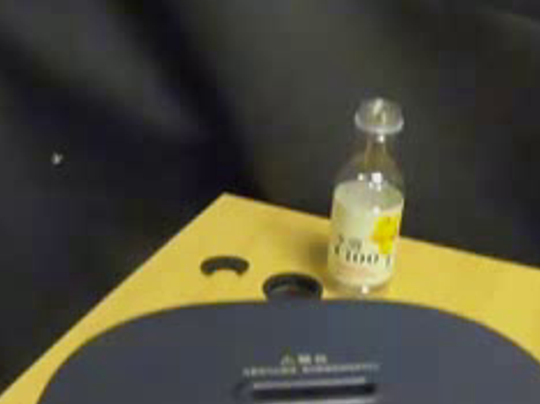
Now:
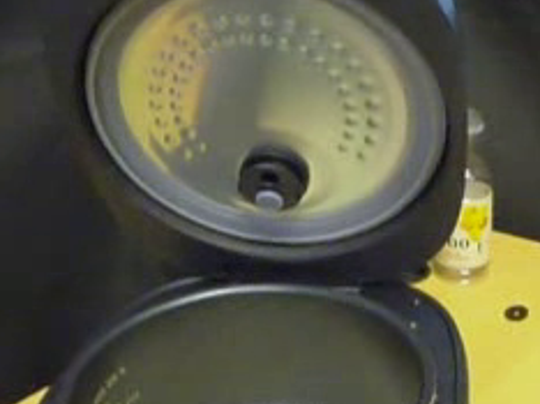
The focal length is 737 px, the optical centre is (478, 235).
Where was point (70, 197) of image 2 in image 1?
out of view
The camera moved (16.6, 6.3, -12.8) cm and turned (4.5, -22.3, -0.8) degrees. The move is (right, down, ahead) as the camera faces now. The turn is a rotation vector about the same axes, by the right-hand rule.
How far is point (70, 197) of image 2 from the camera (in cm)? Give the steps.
Same point in image 1: out of view, so can't triangulate
Depth ≈ 93.9 cm
